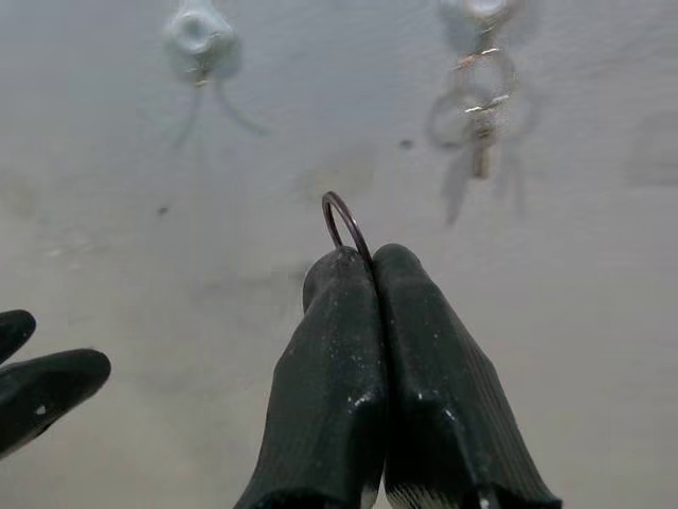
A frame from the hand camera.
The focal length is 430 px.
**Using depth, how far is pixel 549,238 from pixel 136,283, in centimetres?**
40.7 centimetres

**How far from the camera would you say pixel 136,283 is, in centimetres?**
45.8 centimetres

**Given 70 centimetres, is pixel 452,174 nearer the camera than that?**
Yep

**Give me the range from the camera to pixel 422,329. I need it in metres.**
0.066 metres

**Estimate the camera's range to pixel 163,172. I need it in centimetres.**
39.5 centimetres

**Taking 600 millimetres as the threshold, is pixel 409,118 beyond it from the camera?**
Nope

